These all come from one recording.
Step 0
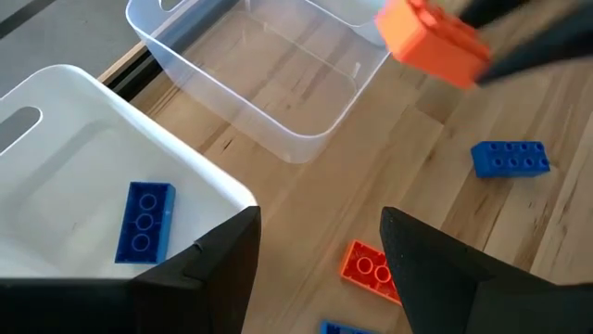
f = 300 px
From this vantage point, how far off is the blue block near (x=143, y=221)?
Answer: 23.8 centimetres
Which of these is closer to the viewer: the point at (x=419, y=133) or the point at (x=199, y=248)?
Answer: the point at (x=199, y=248)
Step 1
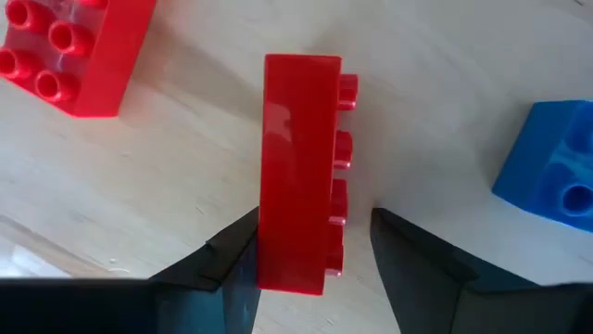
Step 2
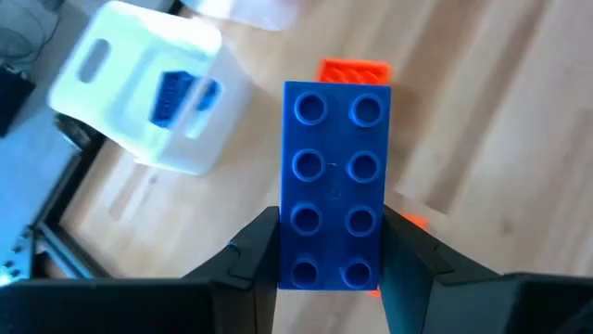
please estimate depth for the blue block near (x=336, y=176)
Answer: 8.9 centimetres
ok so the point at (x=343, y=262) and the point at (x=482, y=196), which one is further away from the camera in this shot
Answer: the point at (x=482, y=196)
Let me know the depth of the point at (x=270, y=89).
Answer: 32.7 centimetres
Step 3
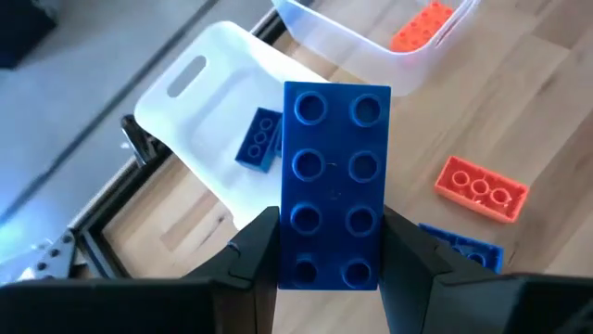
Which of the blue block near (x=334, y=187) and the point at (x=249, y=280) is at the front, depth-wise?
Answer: the point at (x=249, y=280)
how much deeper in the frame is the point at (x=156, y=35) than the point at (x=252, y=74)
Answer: 141.3 centimetres
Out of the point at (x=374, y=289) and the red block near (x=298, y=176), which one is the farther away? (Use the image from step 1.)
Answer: the point at (x=374, y=289)
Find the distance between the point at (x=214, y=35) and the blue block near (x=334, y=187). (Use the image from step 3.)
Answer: 28.7 centimetres
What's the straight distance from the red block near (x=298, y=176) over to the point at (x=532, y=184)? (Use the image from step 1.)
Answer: 6.3 centimetres
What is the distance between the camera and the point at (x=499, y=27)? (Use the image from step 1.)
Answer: 8.5 centimetres
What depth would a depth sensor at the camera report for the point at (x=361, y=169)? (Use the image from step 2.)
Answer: 8.9 centimetres
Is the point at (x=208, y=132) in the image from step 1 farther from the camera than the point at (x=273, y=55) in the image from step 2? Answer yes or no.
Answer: no
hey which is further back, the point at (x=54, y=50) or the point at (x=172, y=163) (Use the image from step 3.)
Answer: the point at (x=54, y=50)
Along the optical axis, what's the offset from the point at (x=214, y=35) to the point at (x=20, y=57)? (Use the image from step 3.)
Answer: 175.0 centimetres
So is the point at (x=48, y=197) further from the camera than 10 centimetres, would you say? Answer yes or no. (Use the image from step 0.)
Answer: yes
